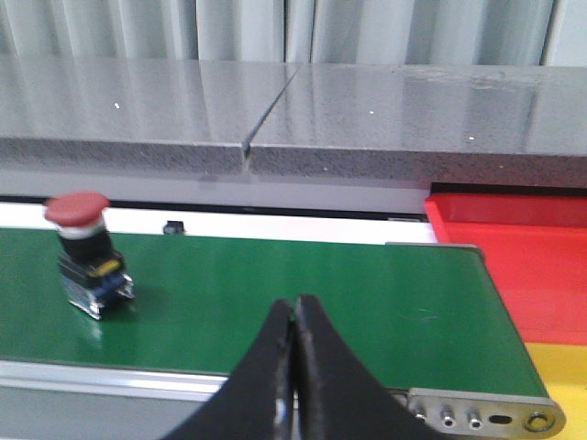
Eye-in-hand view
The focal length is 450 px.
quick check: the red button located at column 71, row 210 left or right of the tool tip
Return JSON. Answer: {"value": "left"}
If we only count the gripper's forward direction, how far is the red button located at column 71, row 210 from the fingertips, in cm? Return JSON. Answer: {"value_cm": 15.4}
